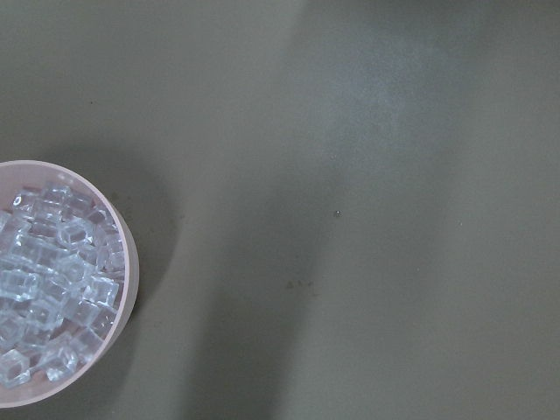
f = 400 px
camera range to the ice at pixel (49, 290) ... 0.356 m.
the spot at pixel (67, 101) depth from viewpoint ... 0.461 m.
the spot at pixel (436, 374) or the spot at pixel (319, 47) farther away ... The spot at pixel (319, 47).
the spot at pixel (27, 29) distance from viewpoint ... 0.481 m.
the spot at pixel (66, 249) depth estimate ... 0.370 m.
real distance the spot at pixel (174, 46) to the ice at pixel (49, 290) ... 0.292 m.
